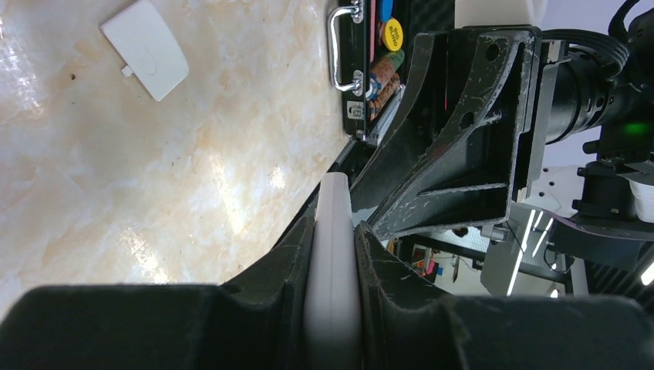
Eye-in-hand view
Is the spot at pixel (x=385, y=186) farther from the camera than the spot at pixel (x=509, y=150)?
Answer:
Yep
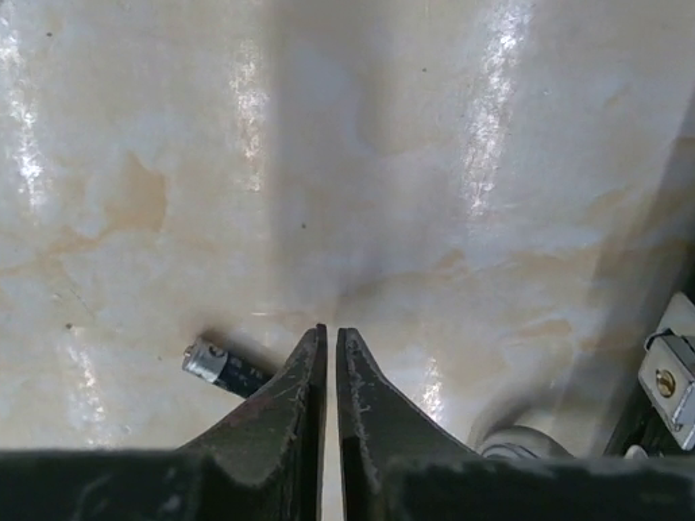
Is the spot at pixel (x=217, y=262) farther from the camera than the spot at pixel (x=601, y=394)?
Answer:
Nope
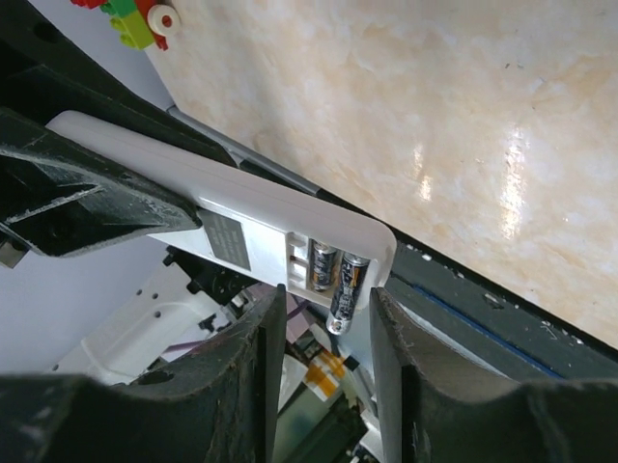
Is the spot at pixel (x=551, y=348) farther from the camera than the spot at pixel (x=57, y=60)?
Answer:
Yep
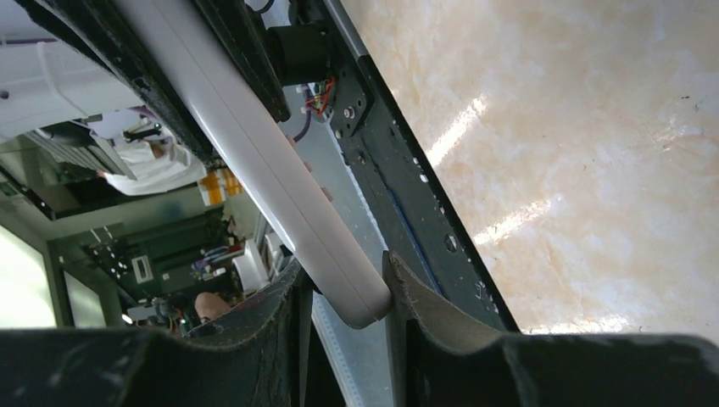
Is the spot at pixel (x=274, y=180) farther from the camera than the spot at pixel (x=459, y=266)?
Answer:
Nope
